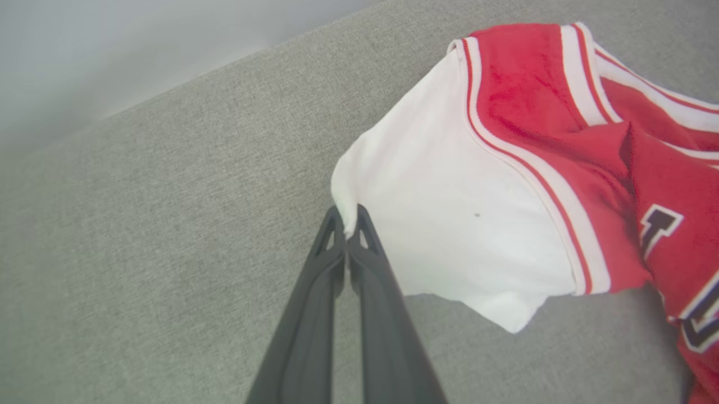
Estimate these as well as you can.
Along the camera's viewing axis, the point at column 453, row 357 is 14.8cm out.
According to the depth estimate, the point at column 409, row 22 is 20.1cm from the camera.
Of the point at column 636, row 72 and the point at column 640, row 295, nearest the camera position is the point at column 640, row 295.
